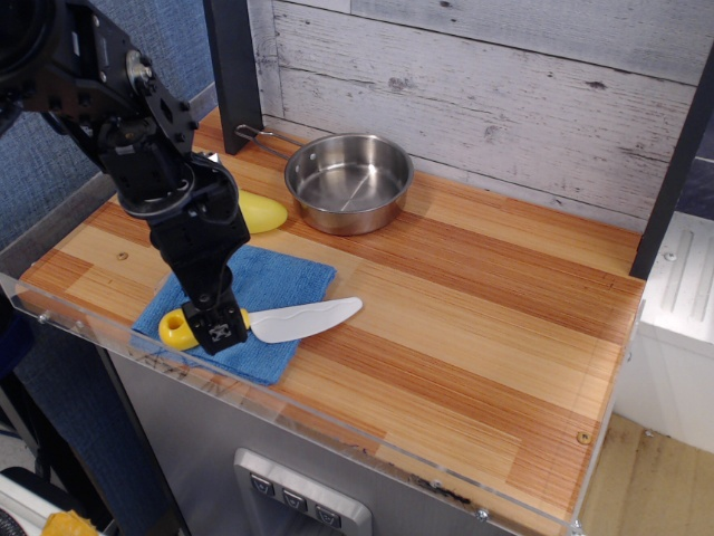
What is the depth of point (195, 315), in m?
0.368
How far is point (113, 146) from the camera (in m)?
0.319
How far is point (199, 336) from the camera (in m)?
0.381
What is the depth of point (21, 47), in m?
0.218
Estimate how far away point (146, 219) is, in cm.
34.1
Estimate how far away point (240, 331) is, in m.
0.405
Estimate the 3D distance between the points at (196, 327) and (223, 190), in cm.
8.0
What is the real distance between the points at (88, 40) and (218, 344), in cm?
19.6
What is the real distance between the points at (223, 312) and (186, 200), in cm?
6.7
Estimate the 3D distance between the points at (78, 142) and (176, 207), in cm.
5.4
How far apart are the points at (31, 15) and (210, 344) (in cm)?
21.8
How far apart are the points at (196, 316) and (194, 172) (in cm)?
7.8
